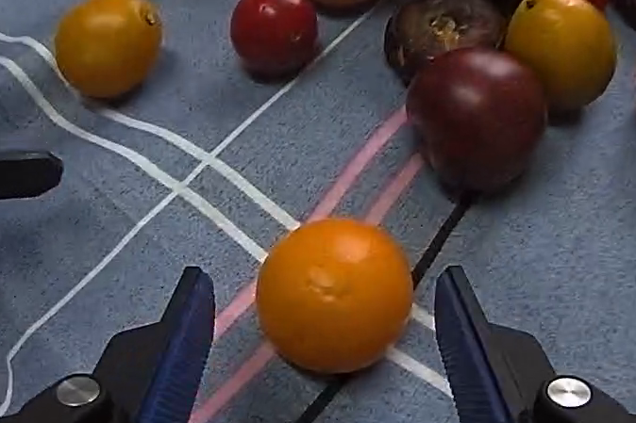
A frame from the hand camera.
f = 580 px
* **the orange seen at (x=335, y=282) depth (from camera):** 12.5 centimetres
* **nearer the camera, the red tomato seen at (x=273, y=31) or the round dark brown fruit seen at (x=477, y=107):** The round dark brown fruit
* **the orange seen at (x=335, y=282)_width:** 3.6 centimetres
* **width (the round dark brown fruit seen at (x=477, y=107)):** 3.8 centimetres
